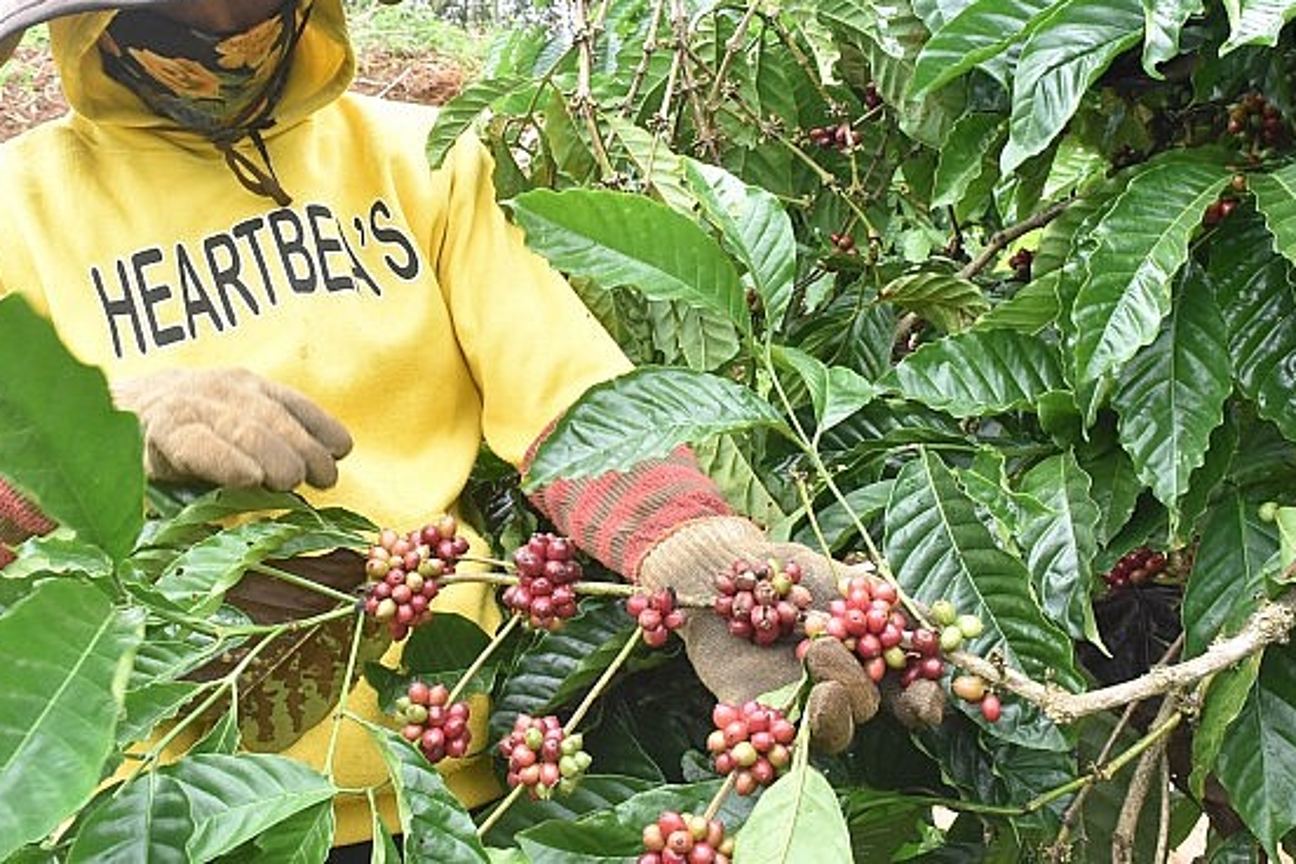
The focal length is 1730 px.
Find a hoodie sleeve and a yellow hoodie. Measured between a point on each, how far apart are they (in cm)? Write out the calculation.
Hoodie sleeve: at (552, 372), depth ≈ 135.2 cm
Yellow hoodie: at (210, 292), depth ≈ 141.6 cm
Offset in the image plane ≈ 28.7 cm
Depth offset = 141.6 − 135.2 = 6.4 cm
Straight-line distance = √(offset in the image plane² + depth offset²) = √(28.7² + 6.4²) = 29.4 cm
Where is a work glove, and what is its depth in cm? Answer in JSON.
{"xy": [743, 656], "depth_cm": 110.8}
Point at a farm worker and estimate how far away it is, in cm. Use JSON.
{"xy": [238, 266], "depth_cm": 142.8}
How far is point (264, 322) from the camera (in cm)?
140.5
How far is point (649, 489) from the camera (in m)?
1.22
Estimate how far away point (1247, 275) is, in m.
1.13
